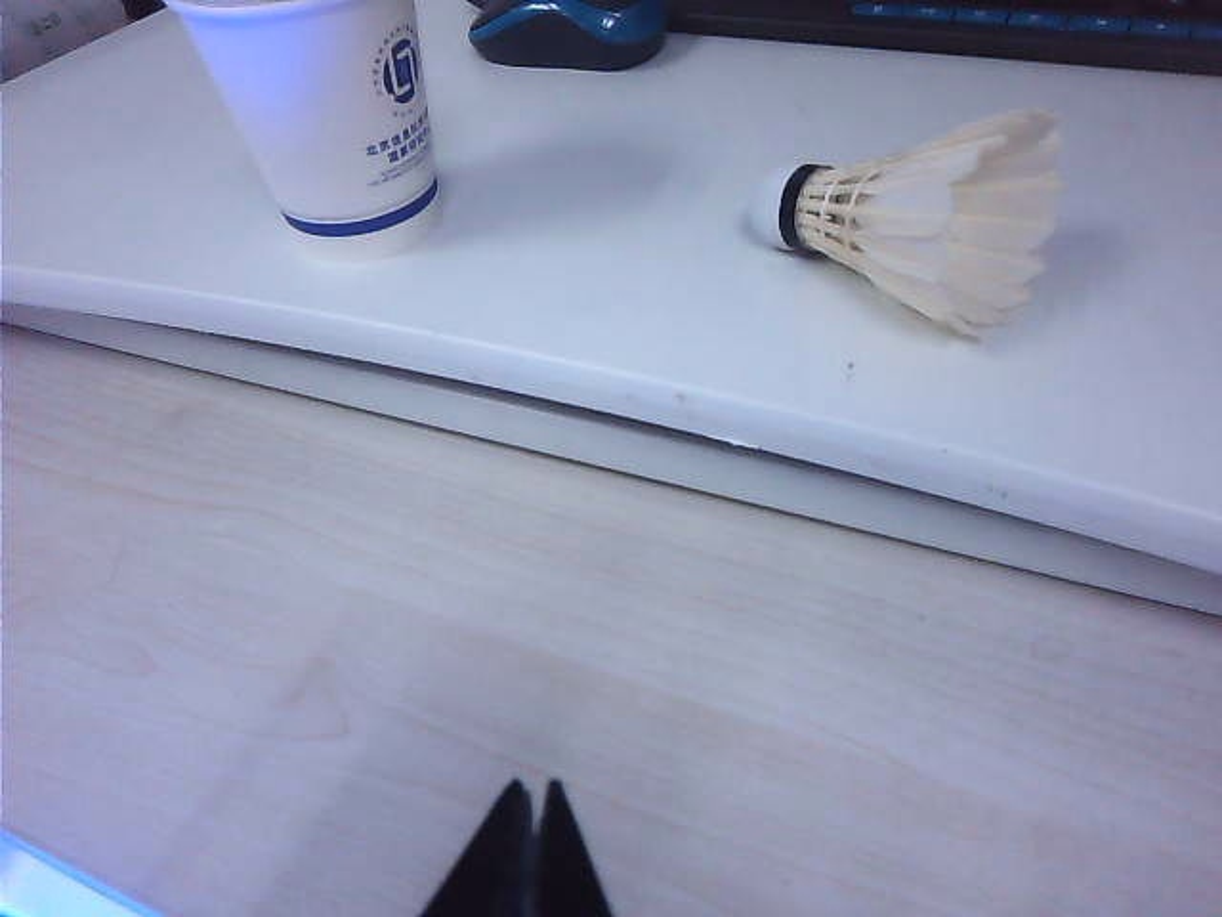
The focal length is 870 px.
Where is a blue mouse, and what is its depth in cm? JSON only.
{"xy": [520, 33], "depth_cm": 41.0}
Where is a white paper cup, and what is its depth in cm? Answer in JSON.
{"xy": [319, 85], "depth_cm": 25.4}
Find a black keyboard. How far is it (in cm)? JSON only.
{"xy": [1104, 33], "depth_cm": 35.5}
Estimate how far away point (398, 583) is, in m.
0.281
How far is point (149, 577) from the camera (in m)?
0.289
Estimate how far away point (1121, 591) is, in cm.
23.0
